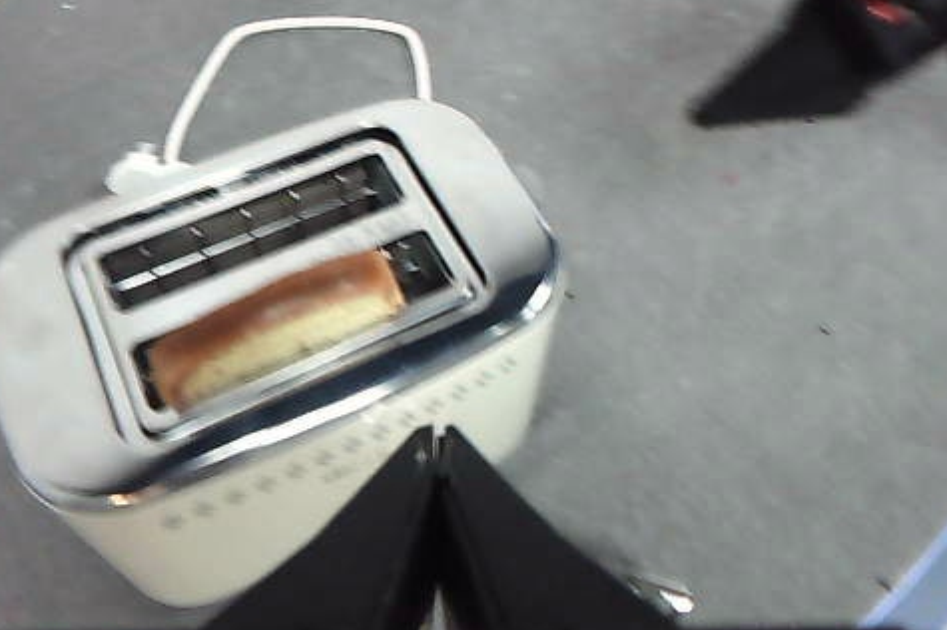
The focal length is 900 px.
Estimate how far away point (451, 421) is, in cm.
42.3
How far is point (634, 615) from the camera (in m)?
0.081
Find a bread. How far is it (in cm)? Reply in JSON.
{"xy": [321, 306], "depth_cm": 38.1}
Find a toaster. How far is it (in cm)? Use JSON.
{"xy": [202, 495], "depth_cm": 36.6}
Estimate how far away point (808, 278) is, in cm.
61.8
